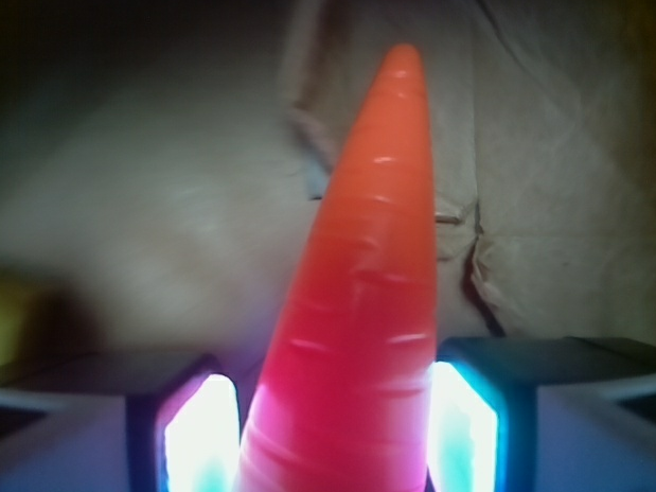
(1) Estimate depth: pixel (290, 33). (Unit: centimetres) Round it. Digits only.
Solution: 9
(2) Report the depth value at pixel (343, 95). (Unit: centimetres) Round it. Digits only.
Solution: 9
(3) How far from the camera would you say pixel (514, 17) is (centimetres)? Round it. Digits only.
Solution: 10
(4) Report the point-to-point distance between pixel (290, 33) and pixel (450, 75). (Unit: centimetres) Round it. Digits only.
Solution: 5
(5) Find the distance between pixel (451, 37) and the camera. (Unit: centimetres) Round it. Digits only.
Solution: 10
